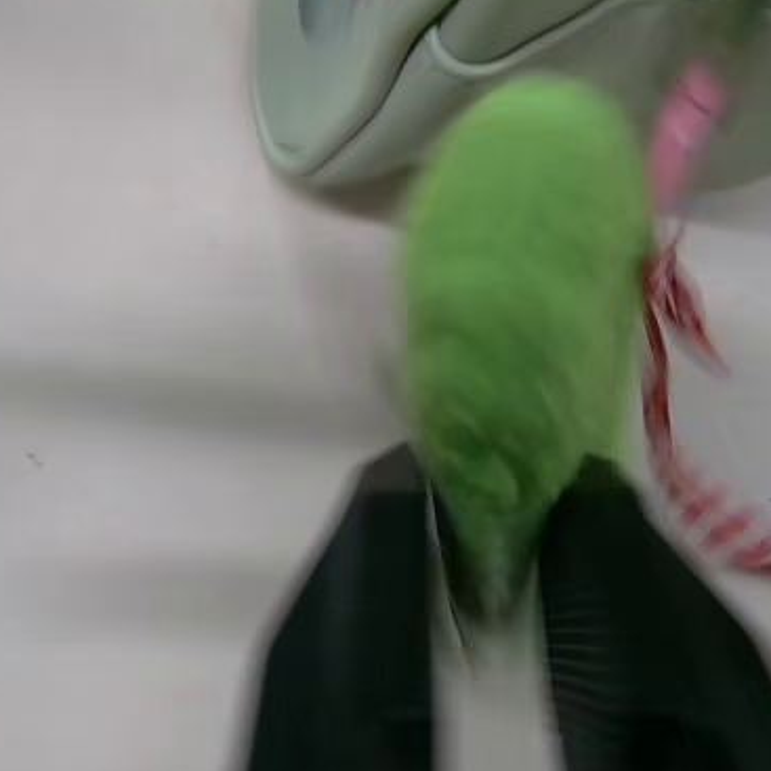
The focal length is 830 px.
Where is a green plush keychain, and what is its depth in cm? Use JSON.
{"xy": [517, 324], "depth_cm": 7.8}
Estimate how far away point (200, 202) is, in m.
0.166
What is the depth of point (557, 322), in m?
0.078
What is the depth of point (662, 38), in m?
0.113
